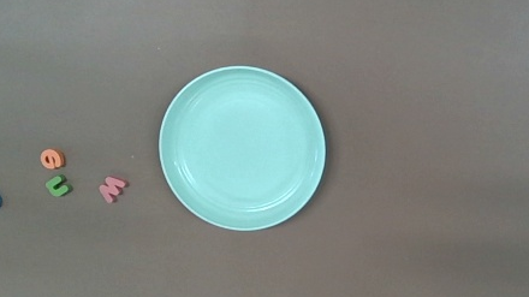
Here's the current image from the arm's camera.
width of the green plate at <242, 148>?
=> ~20.1 centimetres
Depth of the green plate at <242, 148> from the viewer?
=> ~57.2 centimetres
